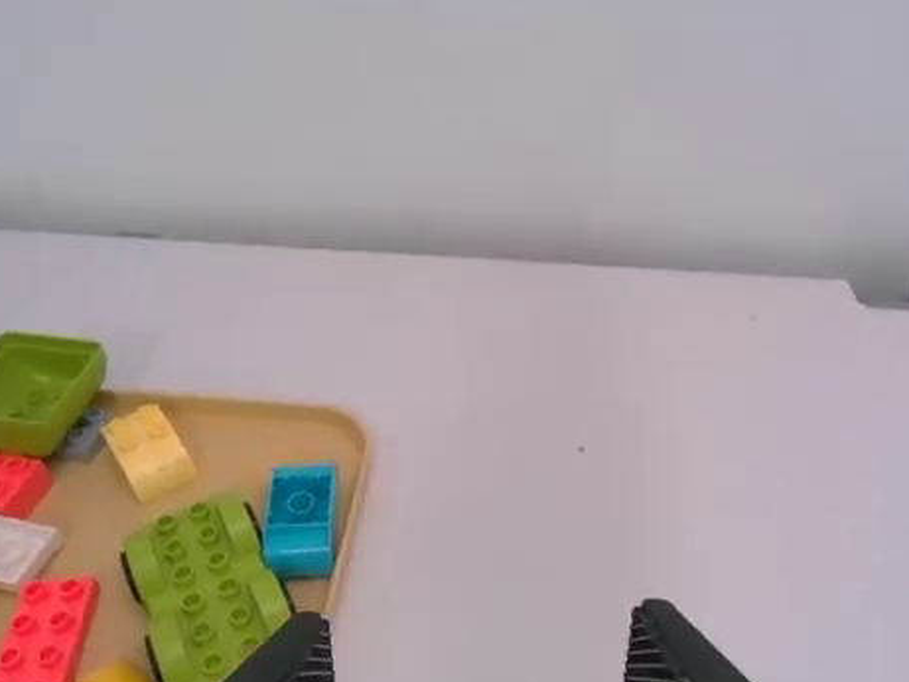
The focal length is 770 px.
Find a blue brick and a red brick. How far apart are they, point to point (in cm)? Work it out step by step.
Blue brick: pixel (300, 519), depth ≈ 36.9 cm
Red brick: pixel (38, 649), depth ≈ 33.1 cm
Offset across the image ≈ 11.7 cm
Depth offset = 36.9 − 33.1 = 3.8 cm
Distance = √(offset across the image² + depth offset²) = √(11.7² + 3.8²) = 12.3 cm
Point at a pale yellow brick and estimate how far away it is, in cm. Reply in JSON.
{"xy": [148, 450], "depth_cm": 40.2}
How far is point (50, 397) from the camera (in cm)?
42.2
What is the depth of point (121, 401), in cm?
44.6
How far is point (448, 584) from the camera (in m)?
0.373
